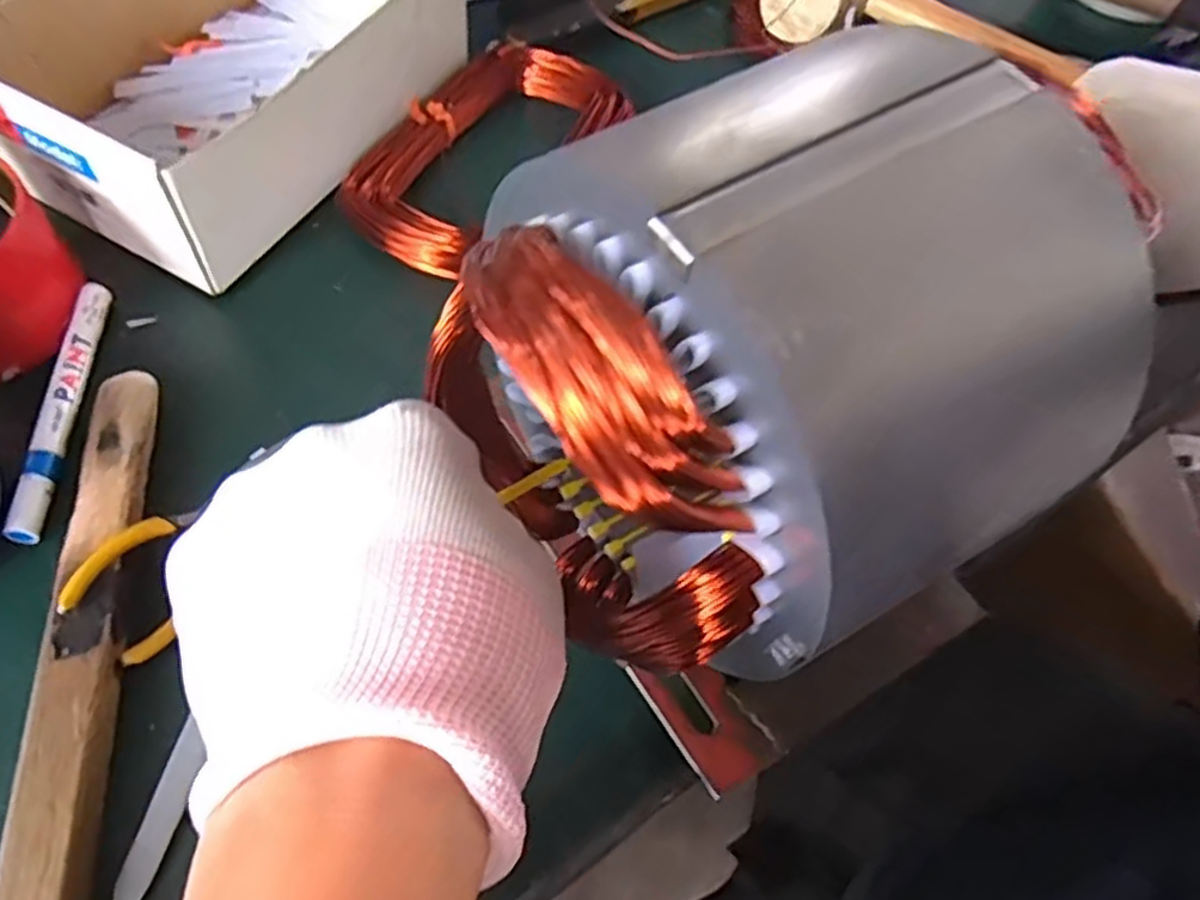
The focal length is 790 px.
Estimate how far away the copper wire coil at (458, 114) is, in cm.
45.2
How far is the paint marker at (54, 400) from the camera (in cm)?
38.4
